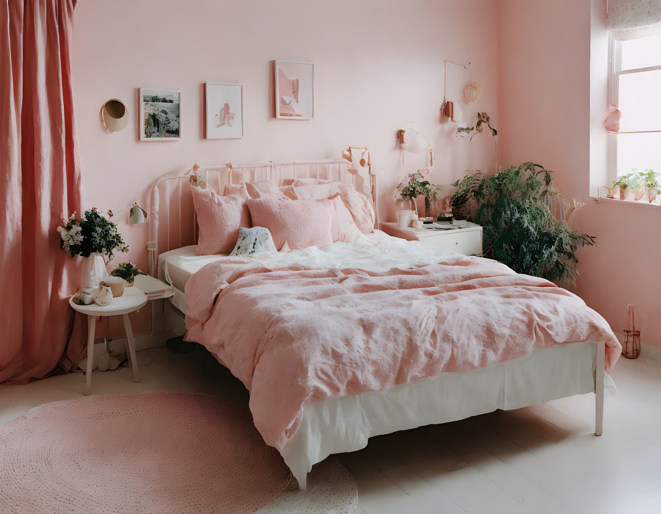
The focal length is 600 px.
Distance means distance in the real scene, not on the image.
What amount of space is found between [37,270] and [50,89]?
0.95 metres

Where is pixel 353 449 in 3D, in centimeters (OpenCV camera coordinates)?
(9, 70, 219)

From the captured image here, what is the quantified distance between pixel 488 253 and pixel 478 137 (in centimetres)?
95

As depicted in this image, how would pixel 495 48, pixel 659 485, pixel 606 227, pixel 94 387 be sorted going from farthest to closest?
pixel 495 48 → pixel 606 227 → pixel 94 387 → pixel 659 485

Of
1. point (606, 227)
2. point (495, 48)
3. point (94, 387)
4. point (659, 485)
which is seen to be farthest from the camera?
point (495, 48)

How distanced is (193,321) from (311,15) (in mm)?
2262

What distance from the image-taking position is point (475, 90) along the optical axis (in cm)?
464

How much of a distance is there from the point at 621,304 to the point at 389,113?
2.07 metres

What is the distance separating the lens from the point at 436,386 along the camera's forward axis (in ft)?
7.58

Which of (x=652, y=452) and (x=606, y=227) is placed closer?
(x=652, y=452)

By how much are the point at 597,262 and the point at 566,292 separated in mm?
1592

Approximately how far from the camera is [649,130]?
3.80m

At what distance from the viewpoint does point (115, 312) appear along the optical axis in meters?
3.04

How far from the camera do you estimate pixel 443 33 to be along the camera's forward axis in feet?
14.9

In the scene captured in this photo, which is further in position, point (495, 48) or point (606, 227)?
point (495, 48)

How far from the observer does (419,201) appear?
4629 mm

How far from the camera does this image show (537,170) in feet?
14.8

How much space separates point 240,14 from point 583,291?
2.98 metres

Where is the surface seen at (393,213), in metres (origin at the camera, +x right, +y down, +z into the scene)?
(0.47, -0.33, 4.54)

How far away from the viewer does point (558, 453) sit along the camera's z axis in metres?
2.52

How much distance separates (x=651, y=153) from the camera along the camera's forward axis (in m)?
3.84

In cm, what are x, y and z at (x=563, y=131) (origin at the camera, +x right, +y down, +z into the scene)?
(166, -89, 426)

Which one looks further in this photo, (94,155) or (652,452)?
(94,155)
